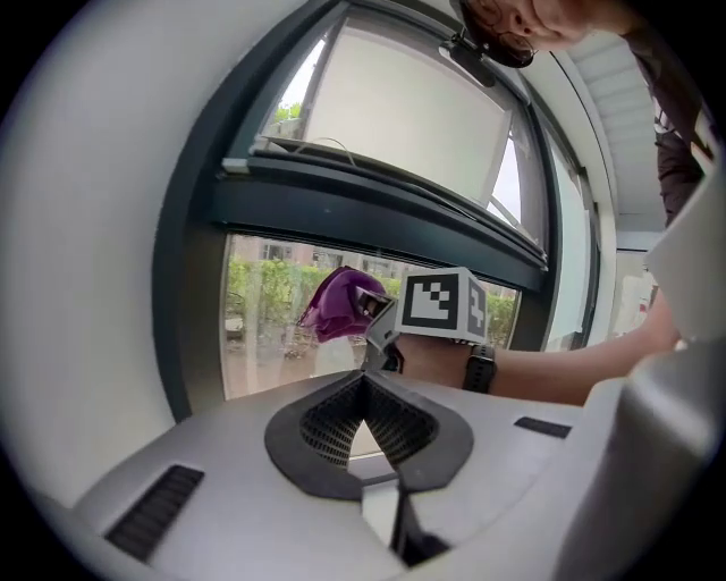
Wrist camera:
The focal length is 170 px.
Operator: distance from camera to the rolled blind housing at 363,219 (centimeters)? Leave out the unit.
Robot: 22.8
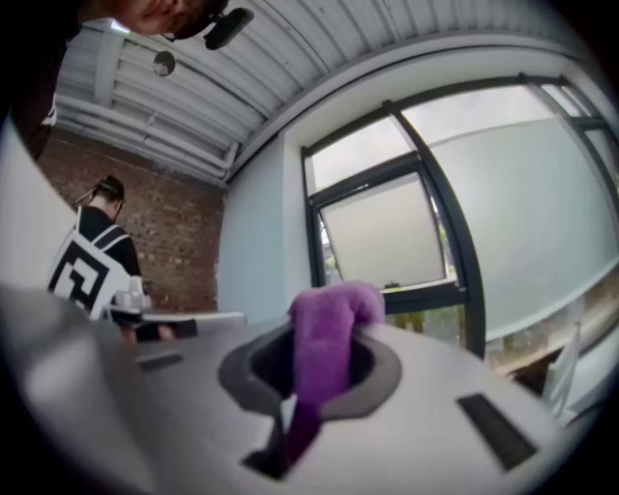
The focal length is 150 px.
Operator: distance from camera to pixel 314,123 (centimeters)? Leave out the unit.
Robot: 109.3
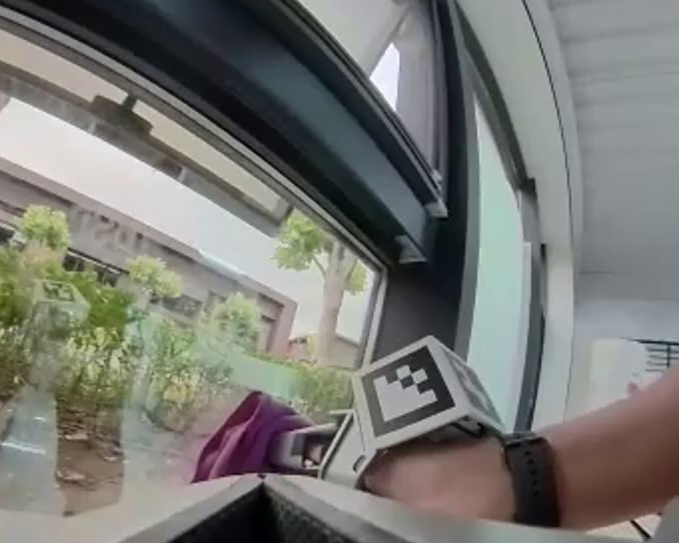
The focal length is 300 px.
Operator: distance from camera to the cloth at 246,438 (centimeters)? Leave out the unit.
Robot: 23.1
